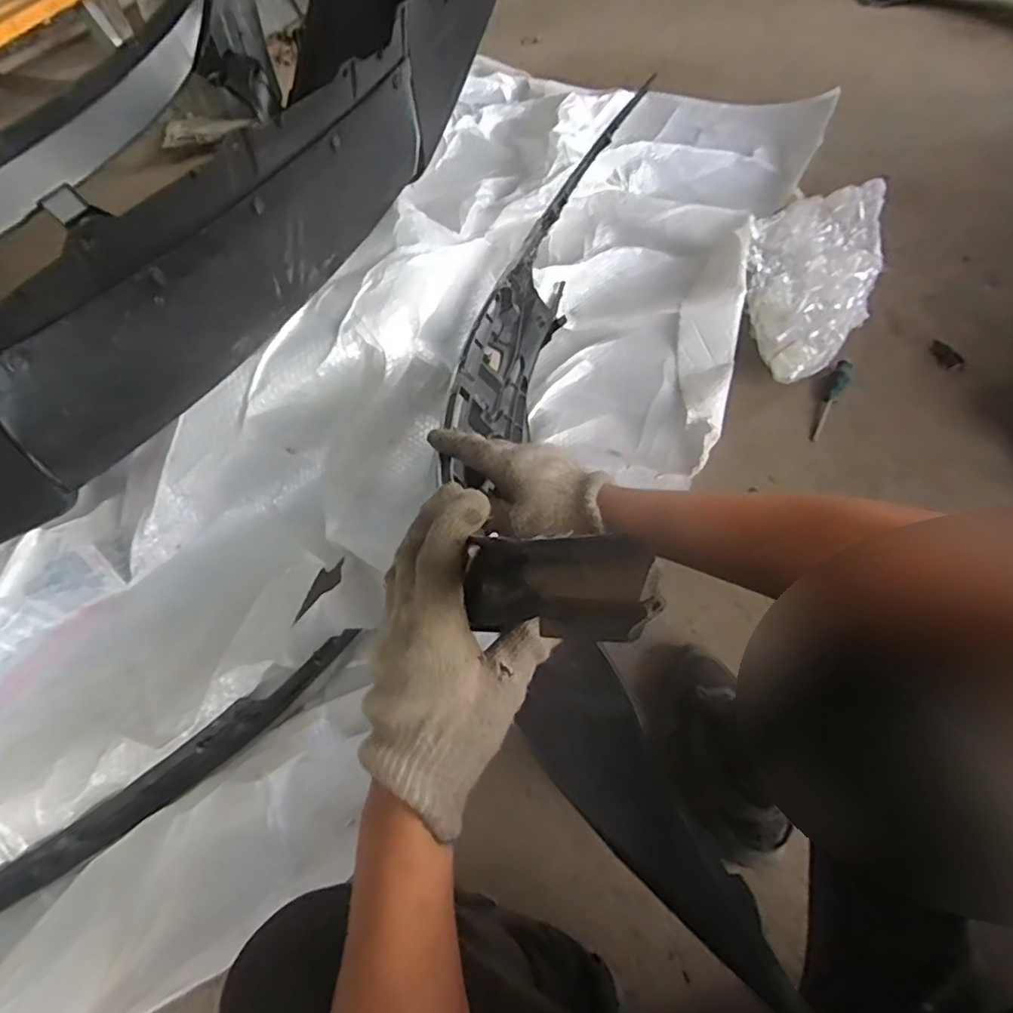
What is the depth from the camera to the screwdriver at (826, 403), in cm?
107.7
